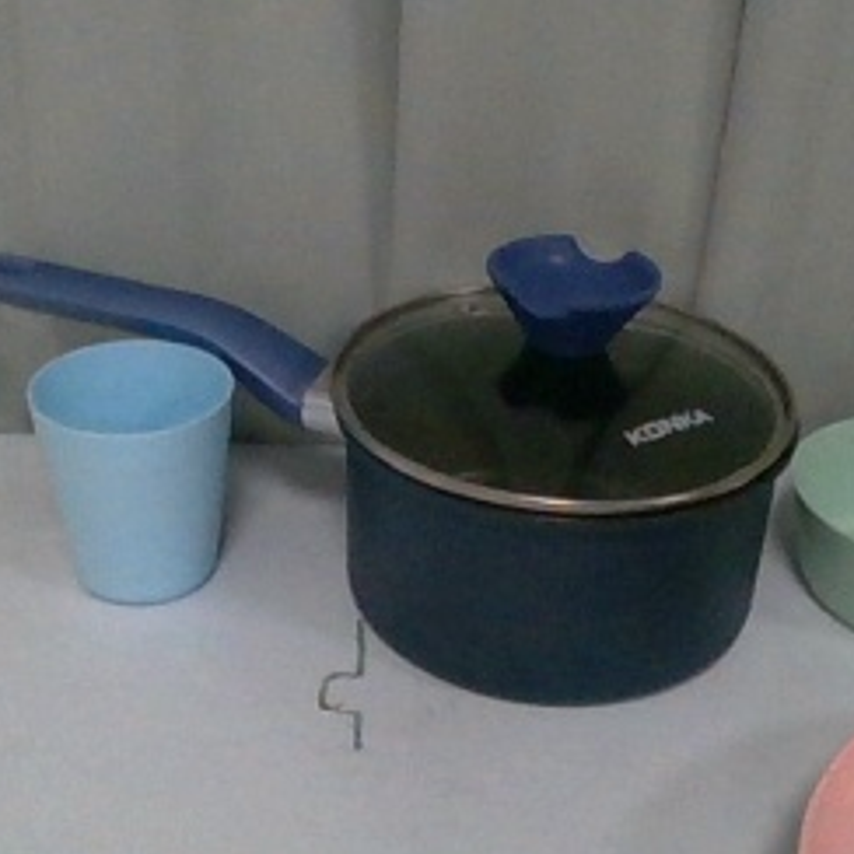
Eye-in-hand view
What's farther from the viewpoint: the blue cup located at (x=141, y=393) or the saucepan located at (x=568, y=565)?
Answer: The blue cup is further away.
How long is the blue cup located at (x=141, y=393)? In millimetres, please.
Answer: It measures roughly 104 mm.
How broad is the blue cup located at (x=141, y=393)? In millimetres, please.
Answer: roughly 65 mm
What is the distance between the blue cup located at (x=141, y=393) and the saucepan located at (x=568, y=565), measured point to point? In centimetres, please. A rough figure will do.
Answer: About 20 cm, straight-line.
